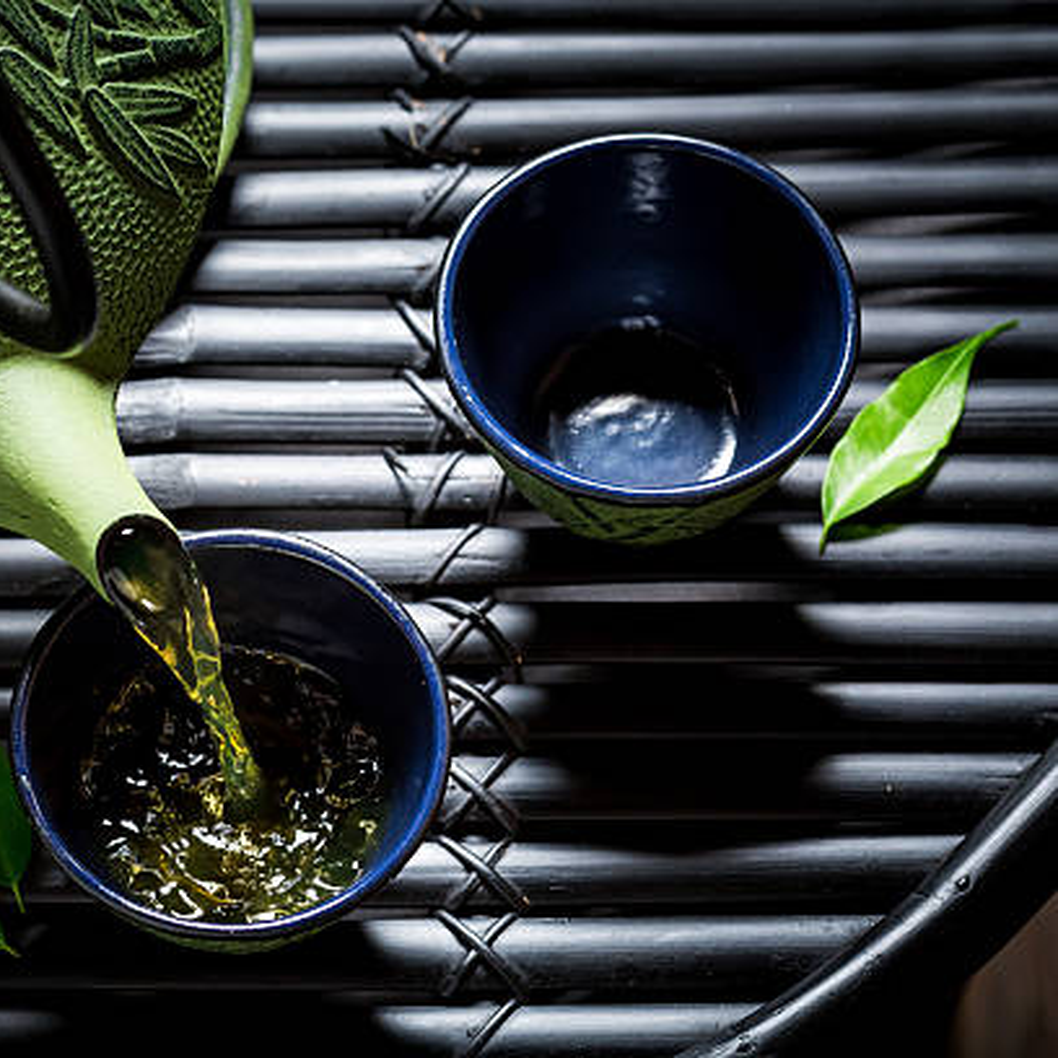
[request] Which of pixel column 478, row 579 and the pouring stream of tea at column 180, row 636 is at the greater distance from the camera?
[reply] Pixel column 478, row 579.
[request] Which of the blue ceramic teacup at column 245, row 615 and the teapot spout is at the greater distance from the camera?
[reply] The blue ceramic teacup.
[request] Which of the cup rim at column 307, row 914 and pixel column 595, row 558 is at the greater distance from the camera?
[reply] Pixel column 595, row 558.
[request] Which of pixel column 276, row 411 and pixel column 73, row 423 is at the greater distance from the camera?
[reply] Pixel column 276, row 411.
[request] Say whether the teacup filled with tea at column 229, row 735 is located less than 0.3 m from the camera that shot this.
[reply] No
